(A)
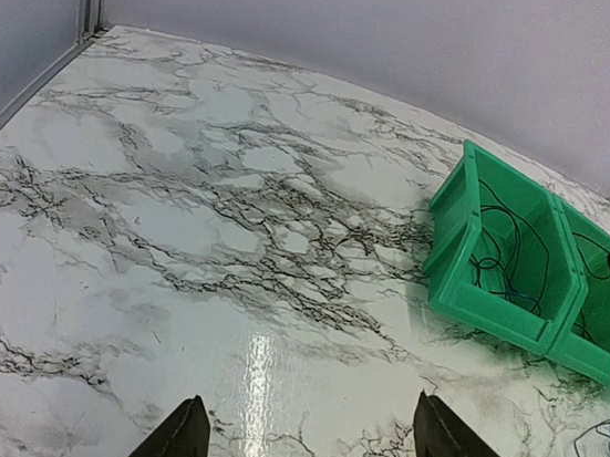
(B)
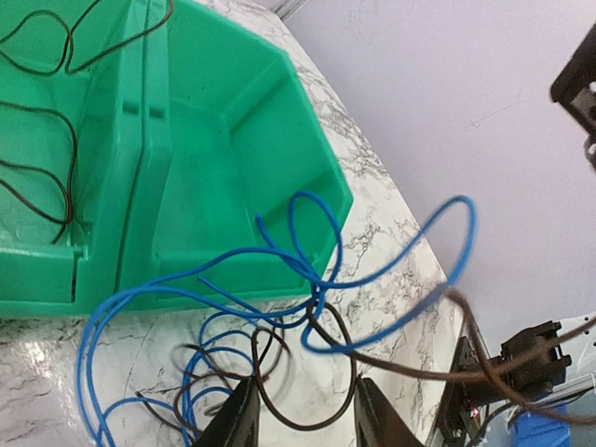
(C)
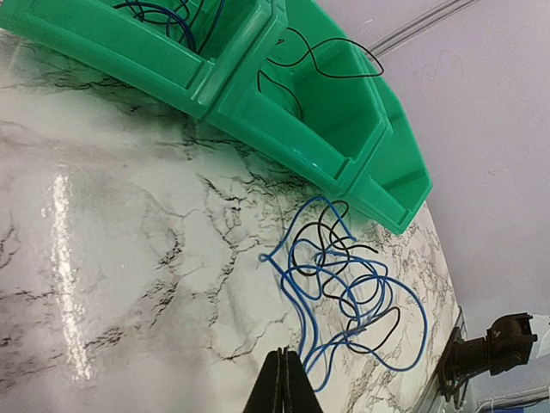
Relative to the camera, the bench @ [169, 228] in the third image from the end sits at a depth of twenty-six centimetres.
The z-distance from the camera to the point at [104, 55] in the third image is ten centimetres.
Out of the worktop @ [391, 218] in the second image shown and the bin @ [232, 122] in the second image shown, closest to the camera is the bin.
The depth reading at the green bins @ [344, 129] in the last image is twenty-two centimetres.
